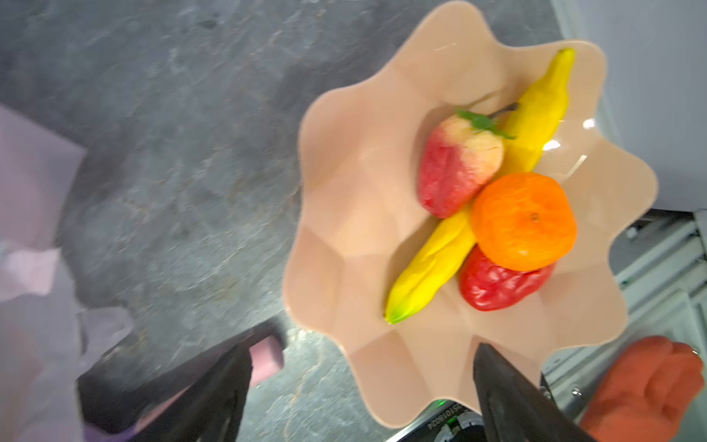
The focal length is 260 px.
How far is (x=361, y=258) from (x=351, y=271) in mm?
13

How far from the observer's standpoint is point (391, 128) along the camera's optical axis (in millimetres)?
191

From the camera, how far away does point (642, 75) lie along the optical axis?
0.777ft

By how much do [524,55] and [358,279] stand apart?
0.594 ft

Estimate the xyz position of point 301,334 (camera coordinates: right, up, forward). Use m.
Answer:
(-0.044, -0.091, 0.226)

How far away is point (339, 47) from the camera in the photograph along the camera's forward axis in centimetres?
20.2

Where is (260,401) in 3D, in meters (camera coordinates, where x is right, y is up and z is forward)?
(-0.079, -0.143, 0.227)

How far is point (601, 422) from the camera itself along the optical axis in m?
0.26

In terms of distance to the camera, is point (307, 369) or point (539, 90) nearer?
point (539, 90)

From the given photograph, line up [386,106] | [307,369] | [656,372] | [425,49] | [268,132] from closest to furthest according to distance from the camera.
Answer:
1. [425,49]
2. [386,106]
3. [268,132]
4. [307,369]
5. [656,372]

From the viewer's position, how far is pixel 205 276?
20.8cm

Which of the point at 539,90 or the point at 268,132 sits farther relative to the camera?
the point at 268,132

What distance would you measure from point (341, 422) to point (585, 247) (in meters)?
0.25

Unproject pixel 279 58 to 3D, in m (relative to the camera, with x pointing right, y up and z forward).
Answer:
(-0.056, 0.116, 0.196)

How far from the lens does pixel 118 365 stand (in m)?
0.21

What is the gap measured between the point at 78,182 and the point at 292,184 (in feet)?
0.48

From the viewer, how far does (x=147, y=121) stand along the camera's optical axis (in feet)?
0.62

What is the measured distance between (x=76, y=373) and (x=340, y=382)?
0.19 metres

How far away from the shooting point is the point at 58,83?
0.581ft

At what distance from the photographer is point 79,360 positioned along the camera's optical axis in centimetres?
19.8

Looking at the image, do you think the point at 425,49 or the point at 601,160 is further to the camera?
the point at 601,160

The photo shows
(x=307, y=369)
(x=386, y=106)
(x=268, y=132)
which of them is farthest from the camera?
(x=307, y=369)

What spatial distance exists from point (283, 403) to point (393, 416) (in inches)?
4.29
